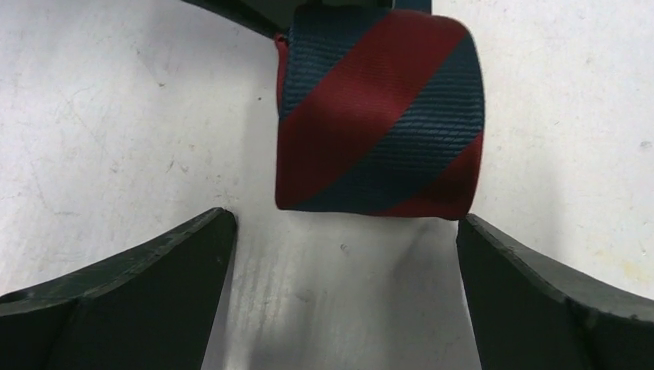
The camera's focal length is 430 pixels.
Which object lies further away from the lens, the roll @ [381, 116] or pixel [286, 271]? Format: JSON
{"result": "pixel [286, 271]"}
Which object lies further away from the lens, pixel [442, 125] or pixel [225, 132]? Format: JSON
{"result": "pixel [225, 132]"}
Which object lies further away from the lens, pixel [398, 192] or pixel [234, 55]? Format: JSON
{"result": "pixel [234, 55]"}
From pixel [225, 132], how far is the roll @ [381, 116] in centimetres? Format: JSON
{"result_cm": 8.5}
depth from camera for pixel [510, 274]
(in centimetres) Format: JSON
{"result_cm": 9.5}
